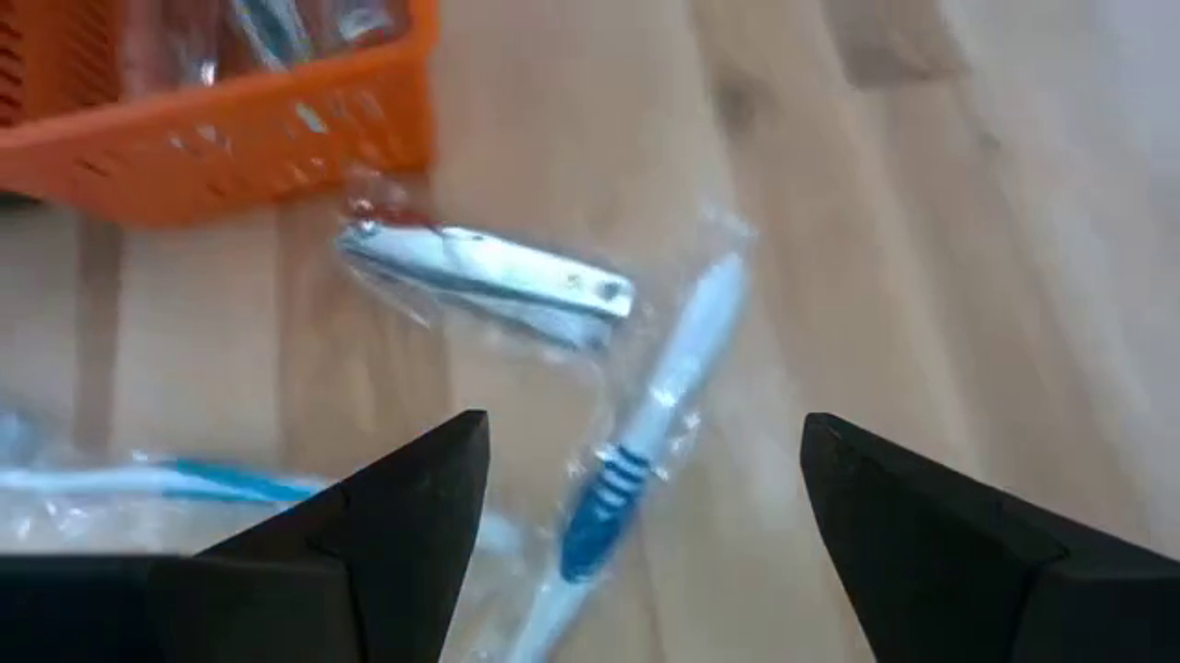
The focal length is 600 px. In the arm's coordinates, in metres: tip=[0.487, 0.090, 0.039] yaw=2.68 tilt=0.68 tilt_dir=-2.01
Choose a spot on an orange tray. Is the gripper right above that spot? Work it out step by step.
Orange tray: at (170, 159)
Where the gripper would land: (636, 456)
Gap right in the picture: about -0.106 m
Gap up in the picture: about 0.061 m
Picture right, in the arm's axes = (cos(yaw), sin(yaw)) = (cos(2.68), sin(2.68)) = (-0.895, 0.445)
Picture up, in the arm's axes = (-sin(yaw), cos(yaw)) = (-0.445, -0.895)
Move = gap right * picture right + gap up * picture up = -0.106 * (-0.895, 0.445) + 0.061 * (-0.445, -0.895) = (0.068, -0.102) m
Target = tip + move = (0.487, 0.090) + (0.068, -0.102) = (0.555, -0.012) m
Length of the move = sqrt(0.068^2 + (-0.102)^2) = 0.123 m
Lined up (within 0.02 m)? 0.123 >= 0.02, so no
